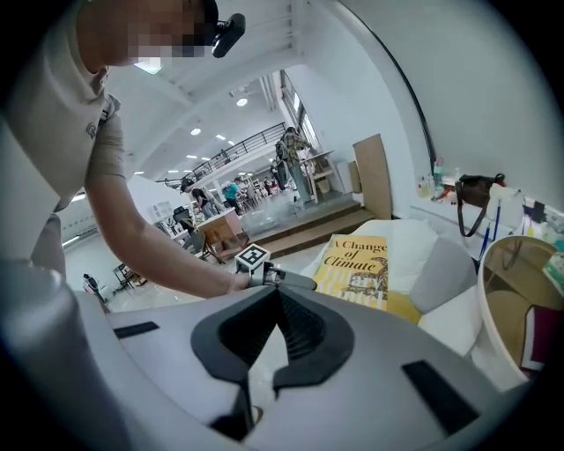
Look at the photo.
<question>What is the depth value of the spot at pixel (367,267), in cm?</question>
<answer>28.1 cm</answer>
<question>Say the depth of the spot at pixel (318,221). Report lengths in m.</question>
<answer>1.629 m</answer>
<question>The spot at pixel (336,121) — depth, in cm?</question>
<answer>145.8 cm</answer>
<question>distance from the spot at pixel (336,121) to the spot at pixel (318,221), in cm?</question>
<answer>138.8 cm</answer>
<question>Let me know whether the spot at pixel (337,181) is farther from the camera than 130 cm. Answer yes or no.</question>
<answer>Yes</answer>
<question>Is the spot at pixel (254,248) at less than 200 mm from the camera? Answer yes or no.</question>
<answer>No</answer>
